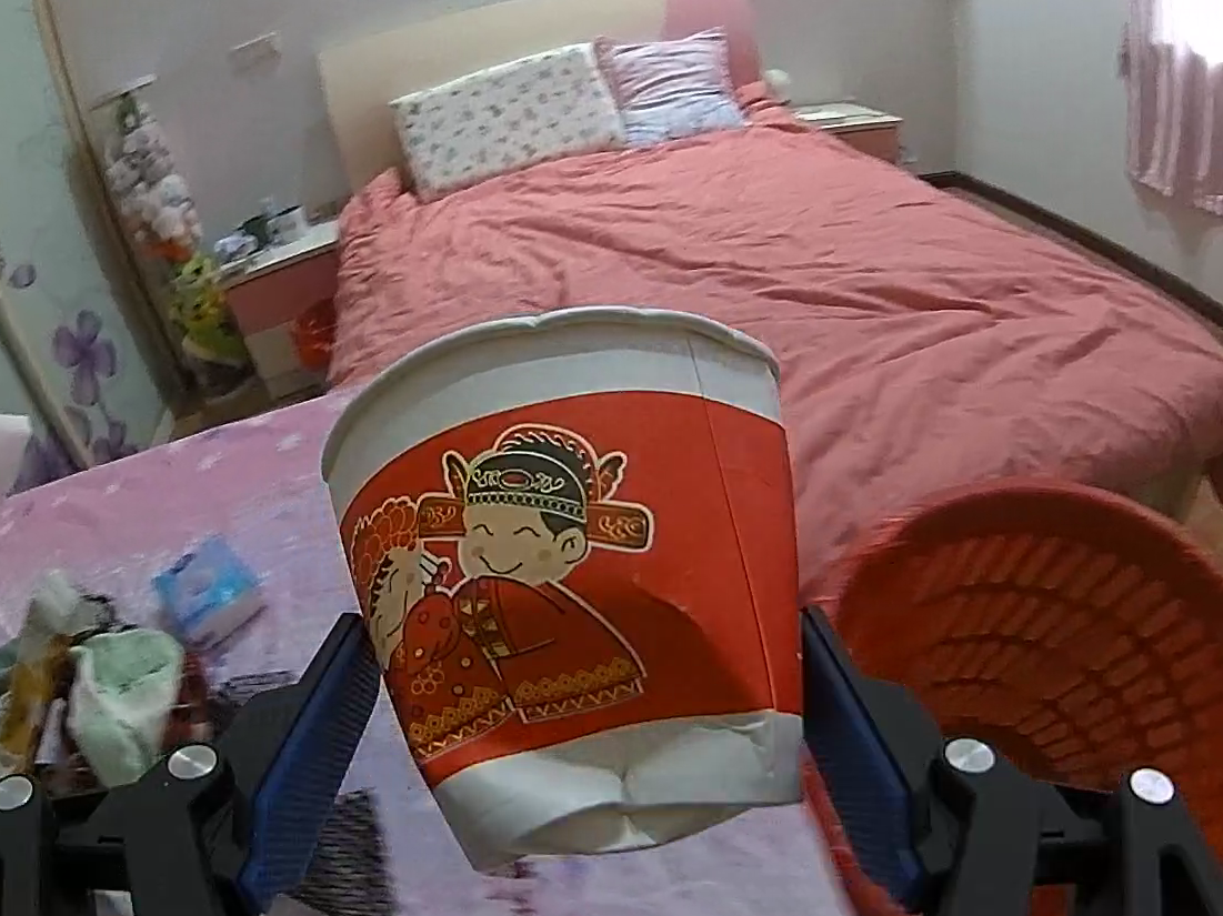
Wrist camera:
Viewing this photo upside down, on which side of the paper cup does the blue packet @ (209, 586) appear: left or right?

right

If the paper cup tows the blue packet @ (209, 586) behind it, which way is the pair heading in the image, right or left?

right

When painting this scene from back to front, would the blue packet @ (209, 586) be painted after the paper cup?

no

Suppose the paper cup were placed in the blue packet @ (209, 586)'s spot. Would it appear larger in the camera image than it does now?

no

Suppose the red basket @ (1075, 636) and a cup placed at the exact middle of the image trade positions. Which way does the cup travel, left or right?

right

